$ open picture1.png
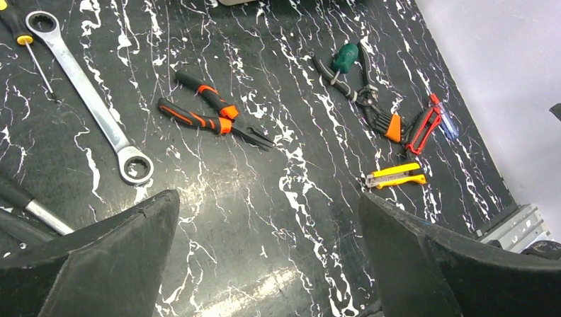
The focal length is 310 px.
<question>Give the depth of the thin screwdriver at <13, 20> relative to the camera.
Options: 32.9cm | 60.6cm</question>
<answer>32.9cm</answer>
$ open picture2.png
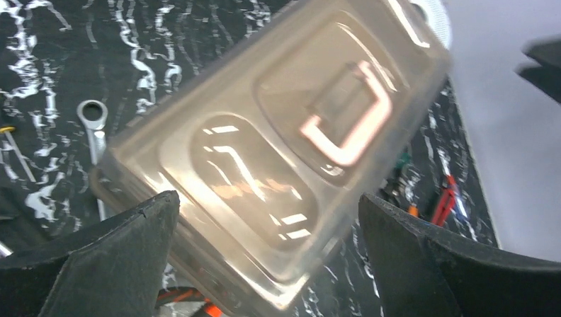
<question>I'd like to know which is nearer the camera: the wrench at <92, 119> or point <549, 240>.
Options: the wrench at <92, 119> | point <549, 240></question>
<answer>the wrench at <92, 119></answer>
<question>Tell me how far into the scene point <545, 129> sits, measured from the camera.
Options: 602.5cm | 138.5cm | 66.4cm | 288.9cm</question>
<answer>66.4cm</answer>
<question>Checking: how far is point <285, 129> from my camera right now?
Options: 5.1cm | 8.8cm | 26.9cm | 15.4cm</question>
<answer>26.9cm</answer>
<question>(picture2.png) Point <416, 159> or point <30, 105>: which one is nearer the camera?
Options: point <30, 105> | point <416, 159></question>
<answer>point <30, 105></answer>
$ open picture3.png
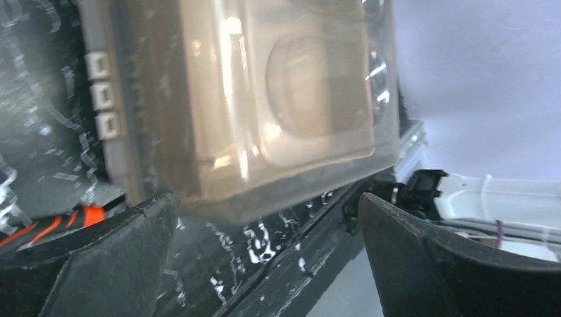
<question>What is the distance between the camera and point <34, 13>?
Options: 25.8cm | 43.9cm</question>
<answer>25.8cm</answer>
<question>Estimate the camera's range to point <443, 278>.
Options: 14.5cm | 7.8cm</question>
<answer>7.8cm</answer>
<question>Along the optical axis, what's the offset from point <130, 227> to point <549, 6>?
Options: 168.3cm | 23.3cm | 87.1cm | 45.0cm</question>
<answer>45.0cm</answer>
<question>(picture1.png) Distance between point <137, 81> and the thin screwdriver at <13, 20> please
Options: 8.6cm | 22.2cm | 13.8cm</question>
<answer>13.8cm</answer>
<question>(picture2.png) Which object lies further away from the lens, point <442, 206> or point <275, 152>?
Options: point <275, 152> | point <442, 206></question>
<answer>point <442, 206></answer>
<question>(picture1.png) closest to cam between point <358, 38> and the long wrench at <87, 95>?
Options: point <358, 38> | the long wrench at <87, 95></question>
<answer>the long wrench at <87, 95></answer>
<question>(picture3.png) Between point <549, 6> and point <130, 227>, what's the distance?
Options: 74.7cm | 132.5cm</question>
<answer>74.7cm</answer>
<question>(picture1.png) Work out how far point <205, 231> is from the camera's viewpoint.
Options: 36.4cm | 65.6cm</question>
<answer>36.4cm</answer>
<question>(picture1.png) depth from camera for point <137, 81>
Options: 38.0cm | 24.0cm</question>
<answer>38.0cm</answer>
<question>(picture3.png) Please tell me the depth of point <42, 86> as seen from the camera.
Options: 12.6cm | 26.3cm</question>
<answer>26.3cm</answer>
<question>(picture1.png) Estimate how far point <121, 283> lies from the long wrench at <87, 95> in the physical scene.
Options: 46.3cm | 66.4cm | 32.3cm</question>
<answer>32.3cm</answer>
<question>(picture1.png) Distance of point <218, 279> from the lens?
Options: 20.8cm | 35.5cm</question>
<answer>35.5cm</answer>
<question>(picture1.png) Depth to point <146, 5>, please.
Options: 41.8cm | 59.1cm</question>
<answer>41.8cm</answer>
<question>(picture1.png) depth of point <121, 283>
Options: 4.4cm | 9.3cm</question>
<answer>9.3cm</answer>
